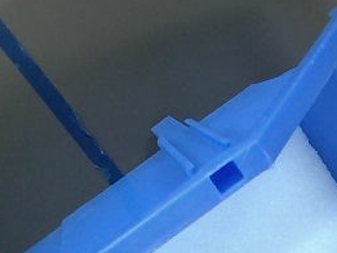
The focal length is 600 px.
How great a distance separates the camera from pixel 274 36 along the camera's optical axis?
0.35 meters

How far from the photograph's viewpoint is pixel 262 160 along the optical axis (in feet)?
0.73

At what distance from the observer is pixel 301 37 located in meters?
0.36

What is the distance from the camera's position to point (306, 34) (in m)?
0.36

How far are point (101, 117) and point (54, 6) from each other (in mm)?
67

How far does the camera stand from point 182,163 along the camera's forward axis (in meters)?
0.24

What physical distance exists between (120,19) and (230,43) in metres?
0.07

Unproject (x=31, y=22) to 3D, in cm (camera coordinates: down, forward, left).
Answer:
(-5.8, 33.0, 7.6)

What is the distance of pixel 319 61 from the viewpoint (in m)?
0.26

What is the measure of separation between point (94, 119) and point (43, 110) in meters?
0.03

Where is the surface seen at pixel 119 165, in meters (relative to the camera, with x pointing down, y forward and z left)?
(0.023, 0.347, 0.029)

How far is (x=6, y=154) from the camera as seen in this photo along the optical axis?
0.34 metres

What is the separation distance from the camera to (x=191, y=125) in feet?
1.02

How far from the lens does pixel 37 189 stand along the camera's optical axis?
341 millimetres

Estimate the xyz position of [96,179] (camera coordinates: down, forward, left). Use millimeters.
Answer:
(31, 346, 42)

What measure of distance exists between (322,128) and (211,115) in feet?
0.20

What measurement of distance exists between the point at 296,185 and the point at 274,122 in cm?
13.3

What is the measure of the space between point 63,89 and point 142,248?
148 millimetres
